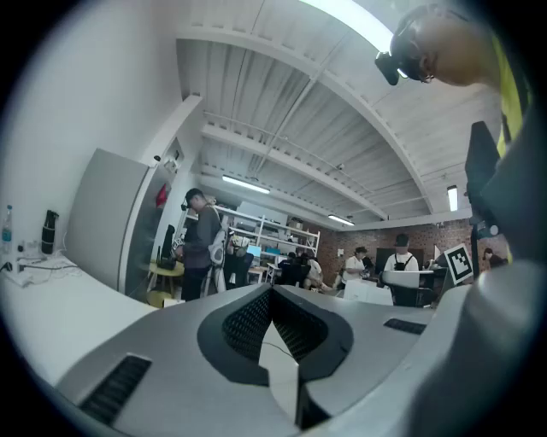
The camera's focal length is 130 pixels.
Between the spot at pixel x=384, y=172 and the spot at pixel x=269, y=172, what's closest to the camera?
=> spot at pixel x=384, y=172
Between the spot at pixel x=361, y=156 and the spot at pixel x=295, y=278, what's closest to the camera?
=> spot at pixel x=361, y=156
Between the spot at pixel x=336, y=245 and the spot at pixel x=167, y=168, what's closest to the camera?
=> spot at pixel x=167, y=168
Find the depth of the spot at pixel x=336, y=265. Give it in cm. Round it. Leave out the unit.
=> 462
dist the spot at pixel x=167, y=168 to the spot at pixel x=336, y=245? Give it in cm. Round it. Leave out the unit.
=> 556
